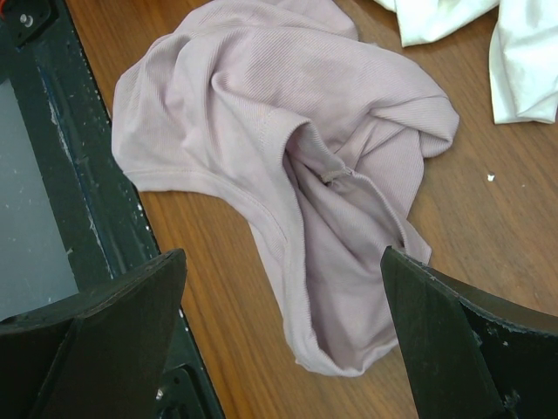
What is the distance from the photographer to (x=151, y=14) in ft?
1.144

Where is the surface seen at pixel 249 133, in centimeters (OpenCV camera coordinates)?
(-2.5, -5.6, 23.5)

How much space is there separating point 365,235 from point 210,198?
0.495 feet

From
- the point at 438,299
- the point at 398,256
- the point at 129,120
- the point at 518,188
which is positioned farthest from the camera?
the point at 129,120

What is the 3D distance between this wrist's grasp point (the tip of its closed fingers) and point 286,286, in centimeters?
12.5

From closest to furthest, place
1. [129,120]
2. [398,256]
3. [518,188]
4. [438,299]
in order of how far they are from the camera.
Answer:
[438,299] < [398,256] < [518,188] < [129,120]

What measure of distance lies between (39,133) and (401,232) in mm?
411

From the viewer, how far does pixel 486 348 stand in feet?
0.238

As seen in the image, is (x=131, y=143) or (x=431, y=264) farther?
(x=131, y=143)

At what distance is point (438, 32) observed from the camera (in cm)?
24.3

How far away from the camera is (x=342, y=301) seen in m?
0.272

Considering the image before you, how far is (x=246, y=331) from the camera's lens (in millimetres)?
305

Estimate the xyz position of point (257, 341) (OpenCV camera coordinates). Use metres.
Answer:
(-0.025, 0.111, 0.301)

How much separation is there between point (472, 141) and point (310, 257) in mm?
145

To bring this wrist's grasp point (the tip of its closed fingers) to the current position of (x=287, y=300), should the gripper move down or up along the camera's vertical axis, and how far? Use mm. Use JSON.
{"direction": "down", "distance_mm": 48}

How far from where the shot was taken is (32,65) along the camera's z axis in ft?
1.314

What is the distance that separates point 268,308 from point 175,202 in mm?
135

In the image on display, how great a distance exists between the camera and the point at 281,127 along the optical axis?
0.211 m

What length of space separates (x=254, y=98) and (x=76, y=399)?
21.3 centimetres

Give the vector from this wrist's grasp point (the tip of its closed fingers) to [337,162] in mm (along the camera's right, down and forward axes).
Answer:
(36, -52, 77)

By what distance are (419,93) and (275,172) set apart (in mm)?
110

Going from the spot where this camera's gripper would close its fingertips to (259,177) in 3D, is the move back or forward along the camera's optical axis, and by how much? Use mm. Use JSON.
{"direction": "forward", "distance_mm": 114}

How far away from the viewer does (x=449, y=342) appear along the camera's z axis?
89 millimetres

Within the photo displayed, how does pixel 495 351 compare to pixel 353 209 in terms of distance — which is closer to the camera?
pixel 495 351

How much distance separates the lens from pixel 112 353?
87 millimetres

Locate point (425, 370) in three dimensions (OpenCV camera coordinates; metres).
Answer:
(0.043, 0.048, 0.104)
